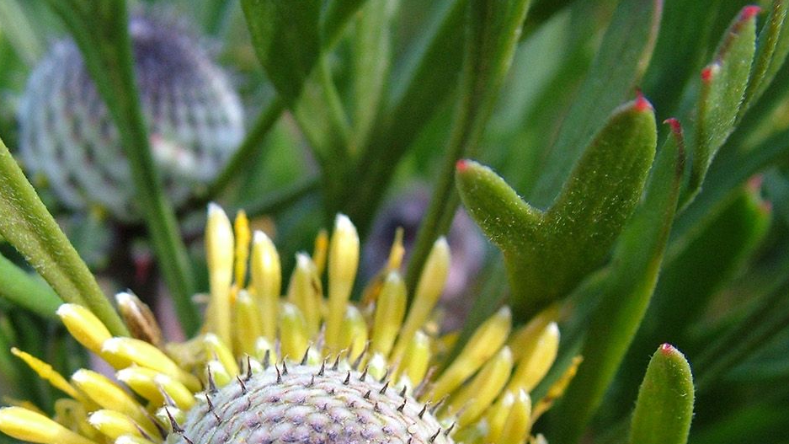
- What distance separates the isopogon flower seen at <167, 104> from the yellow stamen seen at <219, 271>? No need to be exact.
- 31 millimeters
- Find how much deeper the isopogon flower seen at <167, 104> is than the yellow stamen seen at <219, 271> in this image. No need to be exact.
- 26 millimeters
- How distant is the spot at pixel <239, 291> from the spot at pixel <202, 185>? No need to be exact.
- 27 millimeters
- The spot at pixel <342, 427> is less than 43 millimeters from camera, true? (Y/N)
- N
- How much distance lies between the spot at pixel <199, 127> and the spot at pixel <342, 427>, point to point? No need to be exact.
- 46 millimeters
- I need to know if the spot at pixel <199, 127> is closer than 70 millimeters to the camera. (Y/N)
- N
